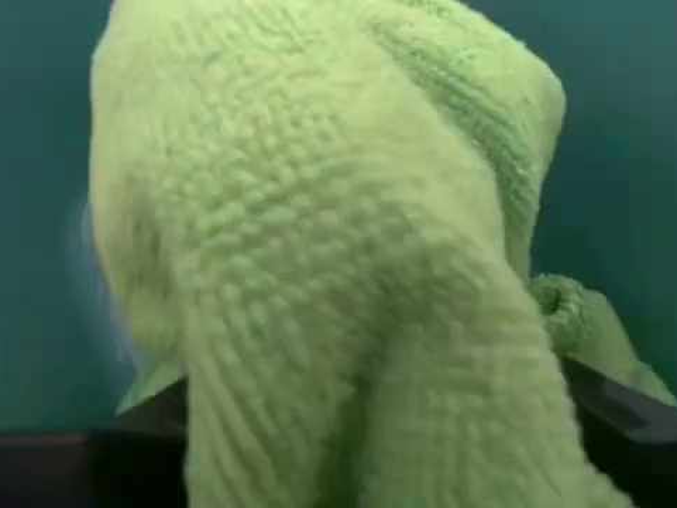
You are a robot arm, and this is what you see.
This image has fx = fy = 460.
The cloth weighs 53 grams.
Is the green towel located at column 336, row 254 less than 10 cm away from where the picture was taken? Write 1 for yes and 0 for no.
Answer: 1
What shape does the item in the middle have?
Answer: It has an irregular, crumpled shape with folds hanging down.
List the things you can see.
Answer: green towel, dark gripper parts, teal surface
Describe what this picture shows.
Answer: A crumpled light green towel fills most of the view in front of a dark teal surface, with dark gripper parts at the lower edges.
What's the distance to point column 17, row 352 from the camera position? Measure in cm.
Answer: 11.7
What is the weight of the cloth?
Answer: The cloth weighs 53 grams.
